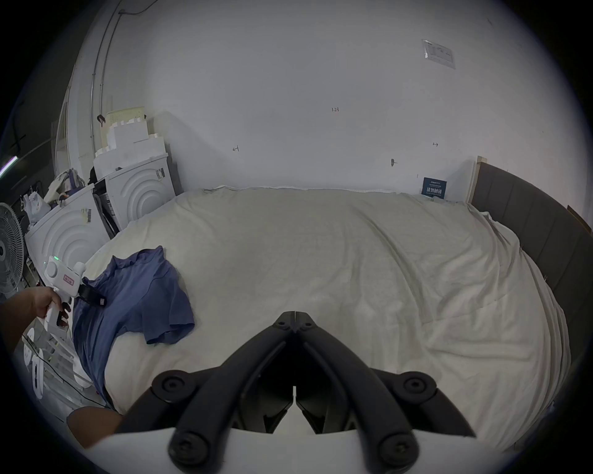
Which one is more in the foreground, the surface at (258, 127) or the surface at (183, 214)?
the surface at (183, 214)
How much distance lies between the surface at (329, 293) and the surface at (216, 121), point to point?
about 1250 mm
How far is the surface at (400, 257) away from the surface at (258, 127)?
about 1033 mm
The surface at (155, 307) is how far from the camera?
about 295 mm
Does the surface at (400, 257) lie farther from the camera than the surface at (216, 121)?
no
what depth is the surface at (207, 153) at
about 1092 mm
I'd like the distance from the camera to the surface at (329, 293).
about 345 mm
